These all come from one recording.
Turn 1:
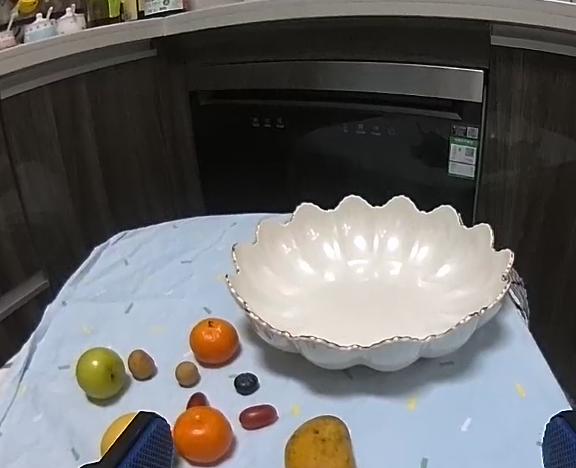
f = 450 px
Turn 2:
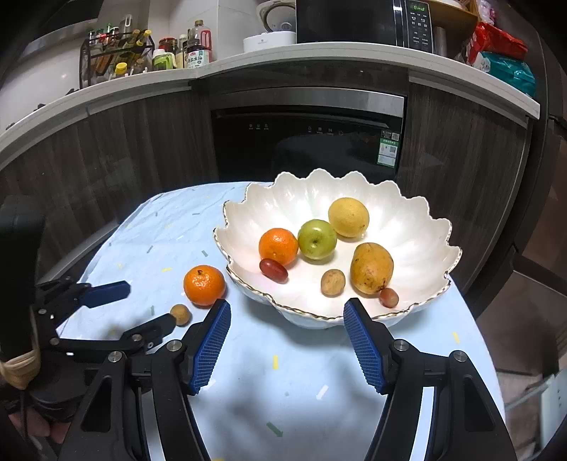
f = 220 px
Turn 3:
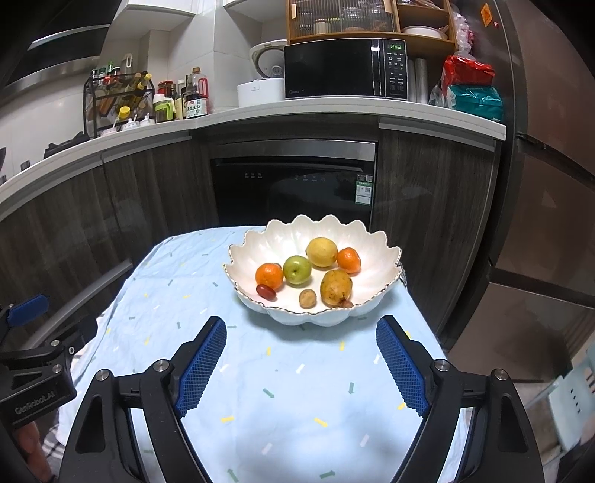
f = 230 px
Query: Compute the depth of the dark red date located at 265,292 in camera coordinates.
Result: 13.6 inches
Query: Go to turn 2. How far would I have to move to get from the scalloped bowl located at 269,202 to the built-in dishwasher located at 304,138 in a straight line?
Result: 12.0 inches
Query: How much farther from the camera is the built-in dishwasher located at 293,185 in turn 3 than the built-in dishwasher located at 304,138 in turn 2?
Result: 5.8 inches
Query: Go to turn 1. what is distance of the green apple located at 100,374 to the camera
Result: 14.3 inches
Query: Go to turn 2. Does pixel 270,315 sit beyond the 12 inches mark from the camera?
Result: No
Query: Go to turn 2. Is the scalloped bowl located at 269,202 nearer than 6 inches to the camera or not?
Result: No
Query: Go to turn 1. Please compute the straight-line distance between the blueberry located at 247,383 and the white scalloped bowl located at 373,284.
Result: 7.7 inches
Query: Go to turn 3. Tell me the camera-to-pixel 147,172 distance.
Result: 22.6 inches
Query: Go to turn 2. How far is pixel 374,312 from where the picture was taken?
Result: 7.7 inches
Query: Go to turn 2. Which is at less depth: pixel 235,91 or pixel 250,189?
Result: Pixel 250,189
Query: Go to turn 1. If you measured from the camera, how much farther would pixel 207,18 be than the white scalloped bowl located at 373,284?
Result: 10.4 inches
